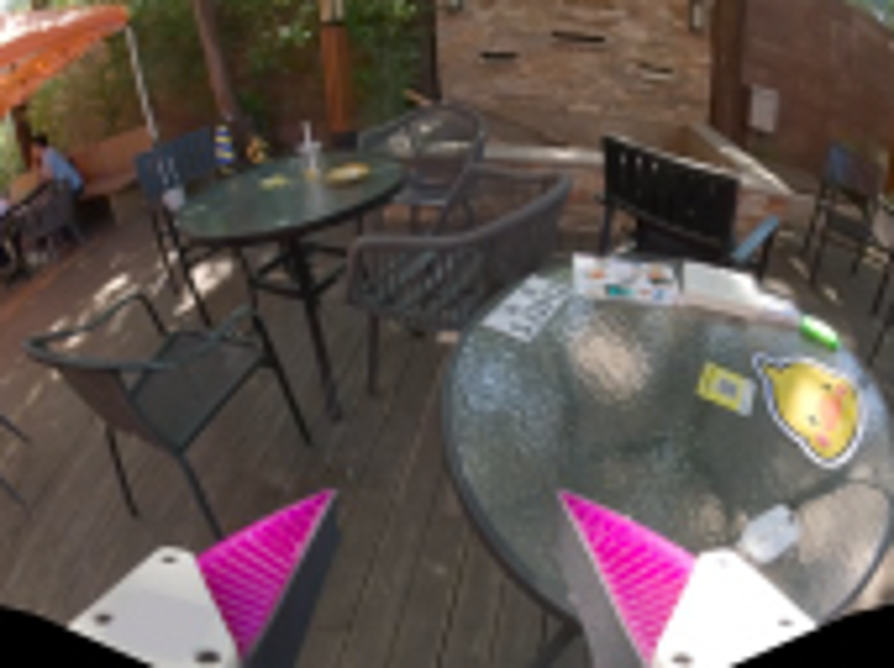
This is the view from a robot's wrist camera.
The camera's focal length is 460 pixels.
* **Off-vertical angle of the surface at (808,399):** 90 degrees
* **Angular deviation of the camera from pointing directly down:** 52 degrees
